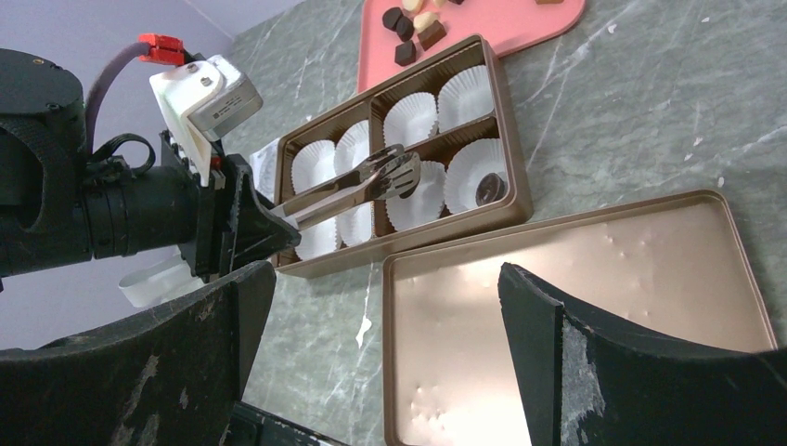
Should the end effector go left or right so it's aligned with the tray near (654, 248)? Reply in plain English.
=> In the photo, the tray near (654, 248) is found to the right of the gripper.
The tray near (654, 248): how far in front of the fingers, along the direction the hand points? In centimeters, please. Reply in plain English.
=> The forward distance from the fingertips along the approach axis to the tray near (654, 248) is 11.1 centimetres.
